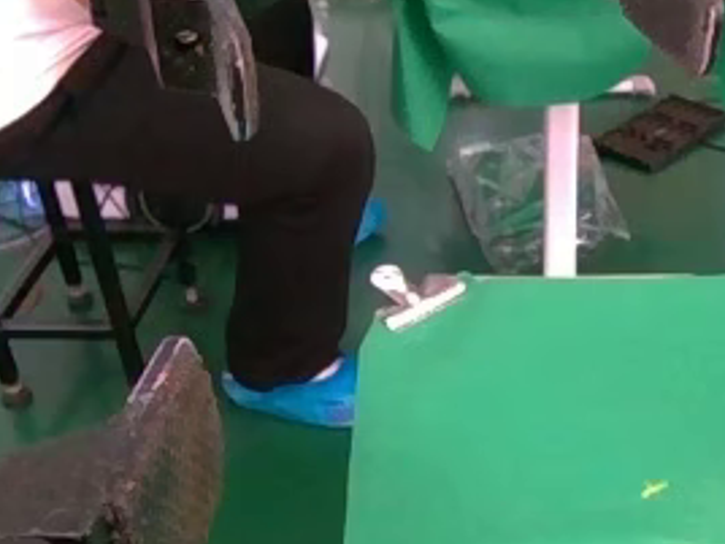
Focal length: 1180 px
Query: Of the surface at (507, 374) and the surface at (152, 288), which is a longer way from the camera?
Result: Farther: the surface at (152, 288)
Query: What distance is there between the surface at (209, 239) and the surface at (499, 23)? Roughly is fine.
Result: 80 cm or so.
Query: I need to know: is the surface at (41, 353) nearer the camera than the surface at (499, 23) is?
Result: no
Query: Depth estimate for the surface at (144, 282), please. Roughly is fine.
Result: It's roughly 202 cm from the lens.
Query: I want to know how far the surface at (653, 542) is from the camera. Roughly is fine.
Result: Roughly 66 cm from the viewpoint.
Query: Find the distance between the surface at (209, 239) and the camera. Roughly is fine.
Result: 228 cm, roughly.
